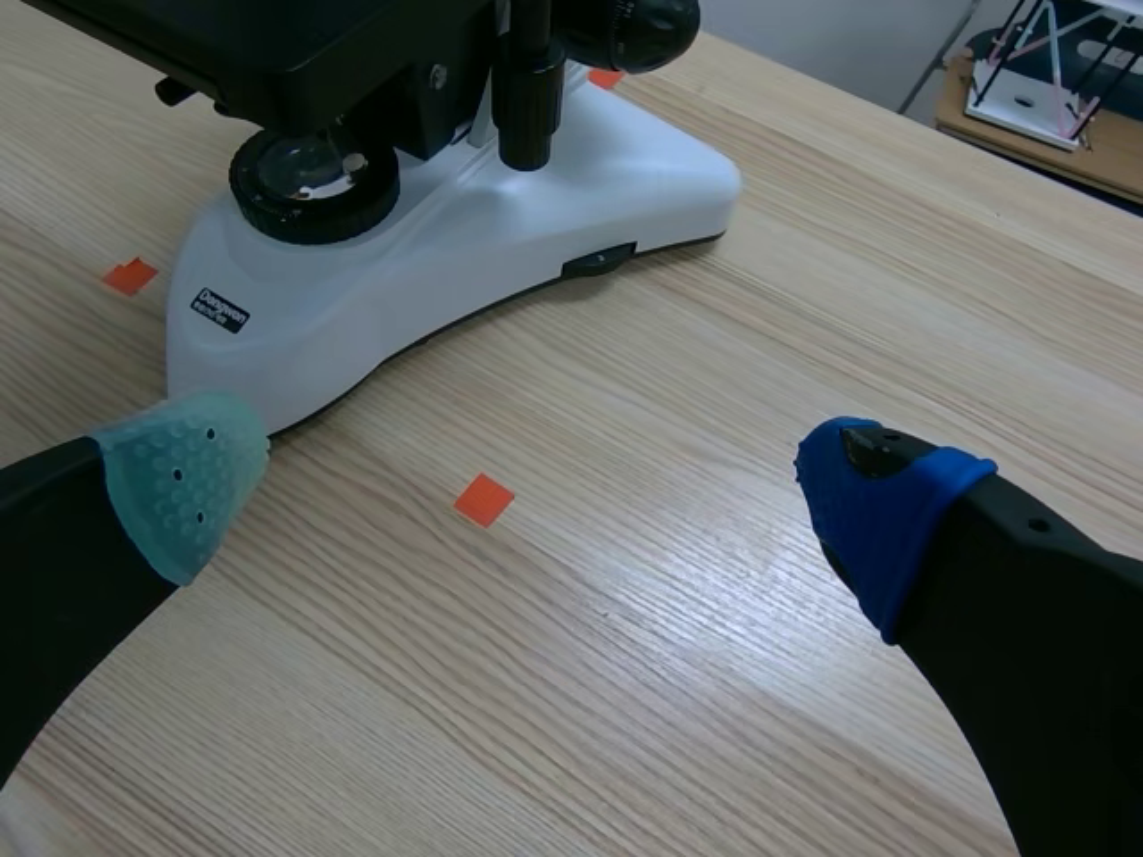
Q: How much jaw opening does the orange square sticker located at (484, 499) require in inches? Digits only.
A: 0.8
